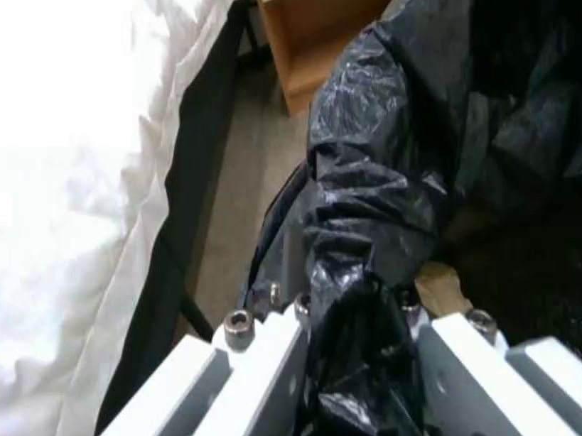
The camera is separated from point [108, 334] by 33.0 cm.
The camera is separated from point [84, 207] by 31.3 cm.
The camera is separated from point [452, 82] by 12.8 cm.
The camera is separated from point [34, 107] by 28.6 cm.
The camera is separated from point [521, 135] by 17.8 cm.
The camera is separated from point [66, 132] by 30.7 cm.
